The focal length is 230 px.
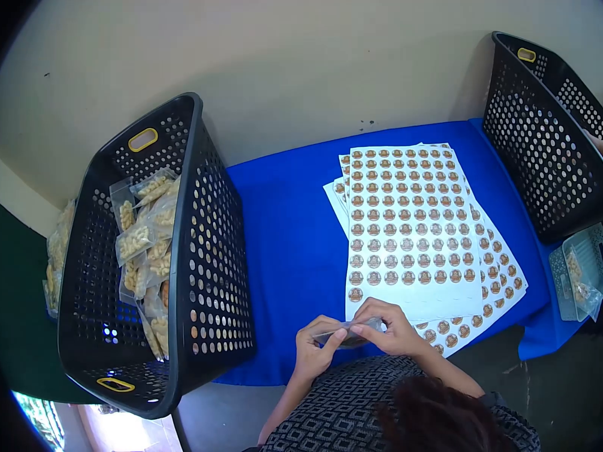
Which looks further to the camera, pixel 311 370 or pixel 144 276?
pixel 144 276

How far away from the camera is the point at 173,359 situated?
174 mm

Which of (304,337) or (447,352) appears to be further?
(447,352)

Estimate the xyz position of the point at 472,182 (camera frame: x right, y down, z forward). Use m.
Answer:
(0.462, -0.116, 0.493)

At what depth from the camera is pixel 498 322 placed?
0.358 metres

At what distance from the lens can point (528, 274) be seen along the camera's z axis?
359 mm

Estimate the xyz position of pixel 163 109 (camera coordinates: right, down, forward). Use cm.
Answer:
(-30.5, -24.7, 39.0)

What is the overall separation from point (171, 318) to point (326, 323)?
0.198 metres

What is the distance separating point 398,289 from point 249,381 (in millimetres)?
408

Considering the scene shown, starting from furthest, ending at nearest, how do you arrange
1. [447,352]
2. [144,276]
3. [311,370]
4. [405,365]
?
1. [144,276]
2. [447,352]
3. [405,365]
4. [311,370]

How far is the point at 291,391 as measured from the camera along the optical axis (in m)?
0.282

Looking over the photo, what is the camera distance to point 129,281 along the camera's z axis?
1.568ft

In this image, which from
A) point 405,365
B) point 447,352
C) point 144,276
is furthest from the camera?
point 144,276

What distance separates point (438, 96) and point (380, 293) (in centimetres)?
59.7

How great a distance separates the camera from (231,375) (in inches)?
18.43

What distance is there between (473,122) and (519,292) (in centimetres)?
54.9

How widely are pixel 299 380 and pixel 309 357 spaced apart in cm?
4.5

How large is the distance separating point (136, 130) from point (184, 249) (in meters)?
0.389

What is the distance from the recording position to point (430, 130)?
1.944 ft

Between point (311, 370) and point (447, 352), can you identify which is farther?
point (447, 352)

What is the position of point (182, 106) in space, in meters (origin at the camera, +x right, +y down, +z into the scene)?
(-0.256, -0.247, 0.393)

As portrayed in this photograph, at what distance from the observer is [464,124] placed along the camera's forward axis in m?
0.557

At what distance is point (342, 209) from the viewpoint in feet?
1.841
